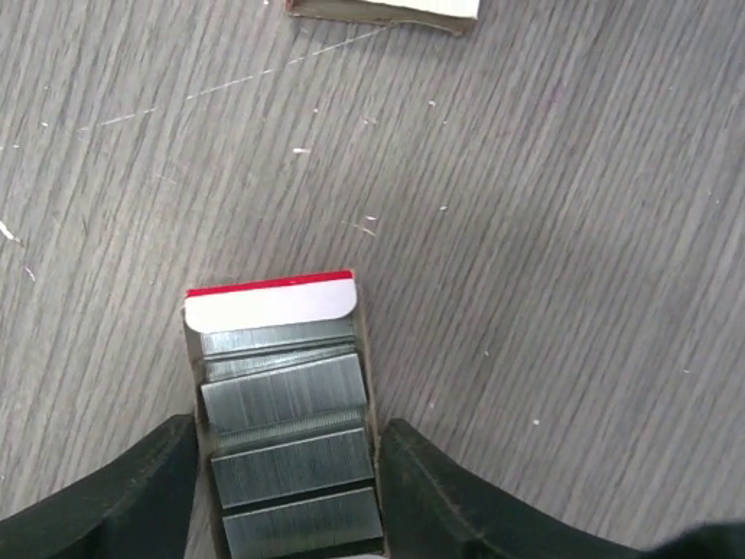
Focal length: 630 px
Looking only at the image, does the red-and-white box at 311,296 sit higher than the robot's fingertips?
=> Yes.
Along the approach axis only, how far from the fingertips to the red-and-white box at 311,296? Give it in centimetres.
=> Roughly 1.2 cm ahead of the tips.
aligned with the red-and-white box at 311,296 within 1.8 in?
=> Yes
